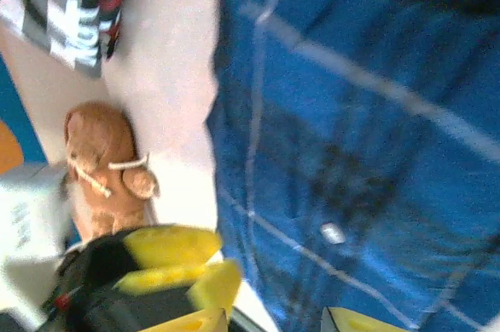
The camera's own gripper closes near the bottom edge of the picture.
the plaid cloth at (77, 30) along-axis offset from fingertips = 0.357 m
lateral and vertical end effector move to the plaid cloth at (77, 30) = left 0.227 m; up 0.080 m
